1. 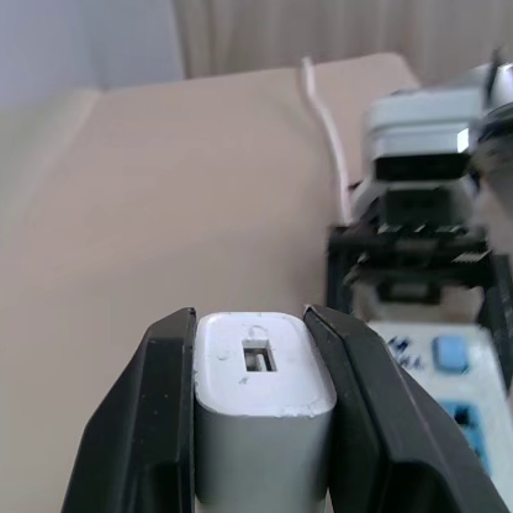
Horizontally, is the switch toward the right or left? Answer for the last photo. right
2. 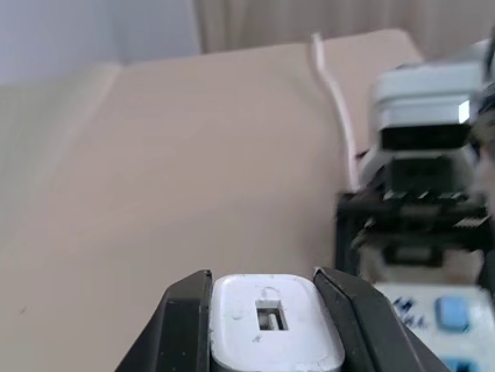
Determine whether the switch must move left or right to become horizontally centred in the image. left
